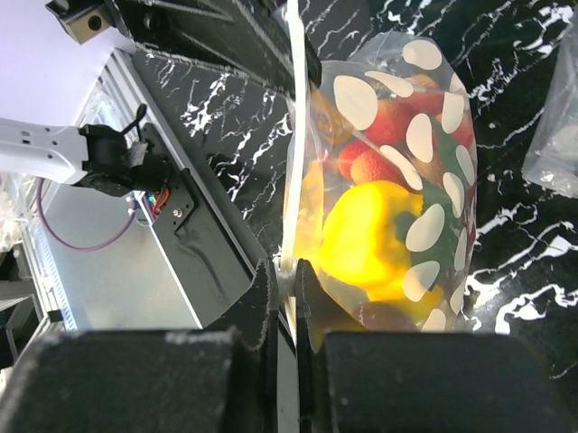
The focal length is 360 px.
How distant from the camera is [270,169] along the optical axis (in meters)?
0.472

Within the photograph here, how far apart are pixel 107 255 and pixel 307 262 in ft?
2.171

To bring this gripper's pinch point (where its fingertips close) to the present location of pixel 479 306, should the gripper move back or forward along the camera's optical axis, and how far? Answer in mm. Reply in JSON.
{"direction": "forward", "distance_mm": 181}

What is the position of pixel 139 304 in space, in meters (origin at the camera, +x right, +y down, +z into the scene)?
(-0.272, 0.149, 0.625)

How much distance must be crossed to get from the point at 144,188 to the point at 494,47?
0.488m

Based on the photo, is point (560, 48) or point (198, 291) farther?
point (198, 291)

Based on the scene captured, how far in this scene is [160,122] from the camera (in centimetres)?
60.6

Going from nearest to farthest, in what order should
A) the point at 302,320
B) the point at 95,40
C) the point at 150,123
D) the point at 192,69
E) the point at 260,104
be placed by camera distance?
the point at 302,320
the point at 260,104
the point at 192,69
the point at 150,123
the point at 95,40

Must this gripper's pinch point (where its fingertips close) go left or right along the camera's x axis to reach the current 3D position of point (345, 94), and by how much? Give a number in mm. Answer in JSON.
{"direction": "right", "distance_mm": 27}

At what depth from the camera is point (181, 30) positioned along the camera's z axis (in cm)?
14.6

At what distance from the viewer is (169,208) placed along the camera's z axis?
22.59 inches

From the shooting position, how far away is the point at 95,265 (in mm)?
714

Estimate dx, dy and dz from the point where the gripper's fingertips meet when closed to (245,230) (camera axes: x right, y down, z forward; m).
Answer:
(-0.064, -0.005, 0.346)

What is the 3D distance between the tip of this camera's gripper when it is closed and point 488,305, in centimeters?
26.2

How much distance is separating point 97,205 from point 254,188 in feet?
1.337

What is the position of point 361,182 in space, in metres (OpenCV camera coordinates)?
(0.034, -0.019, 0.176)

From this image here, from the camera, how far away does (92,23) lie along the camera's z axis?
0.144m

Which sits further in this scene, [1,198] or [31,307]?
[31,307]

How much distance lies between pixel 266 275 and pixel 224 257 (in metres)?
0.404

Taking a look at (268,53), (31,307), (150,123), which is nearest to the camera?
(268,53)

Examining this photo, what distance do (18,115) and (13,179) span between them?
26.6cm

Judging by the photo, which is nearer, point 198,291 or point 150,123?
point 198,291

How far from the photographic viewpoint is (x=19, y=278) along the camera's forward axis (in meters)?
2.214

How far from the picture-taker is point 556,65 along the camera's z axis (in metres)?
0.300

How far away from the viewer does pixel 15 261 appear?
2.259 m

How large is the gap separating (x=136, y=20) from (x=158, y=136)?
0.489 metres

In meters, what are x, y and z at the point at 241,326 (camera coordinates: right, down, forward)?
(-0.011, 0.024, 0.080)
